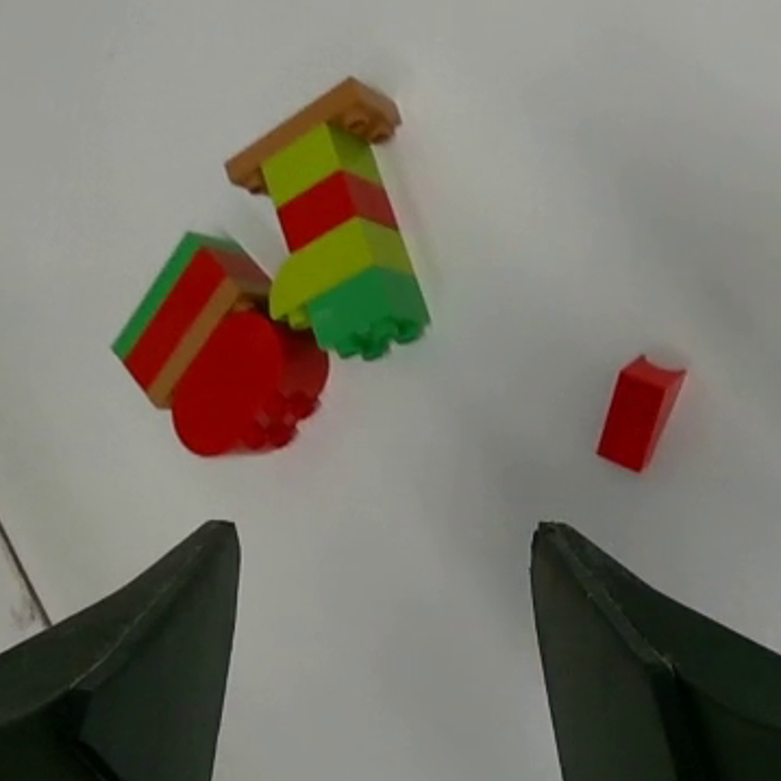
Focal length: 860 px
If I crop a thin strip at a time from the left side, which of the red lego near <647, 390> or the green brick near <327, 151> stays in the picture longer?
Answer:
the red lego
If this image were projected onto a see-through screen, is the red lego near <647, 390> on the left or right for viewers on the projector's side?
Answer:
right
